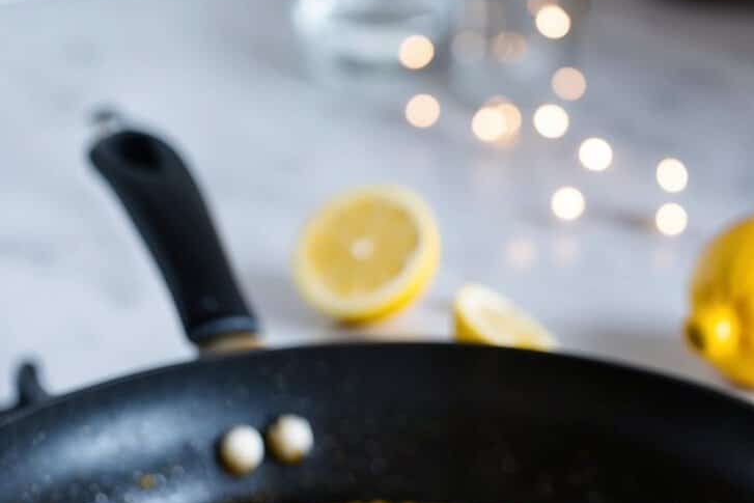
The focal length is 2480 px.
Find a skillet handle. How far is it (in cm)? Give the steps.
Position in the image: (175, 235)
Edges: (120, 129), (238, 342)
Apparent span = sqrt((238 - 120)^2 + (342 - 129)^2) = 244 px
Real span: about 10.8 cm
Distance = focal length * real span / apparent span = 2480 * 10.8 / 244 = 109.8 cm
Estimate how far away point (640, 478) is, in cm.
104.6
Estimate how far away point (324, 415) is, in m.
1.069
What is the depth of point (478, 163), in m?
1.476
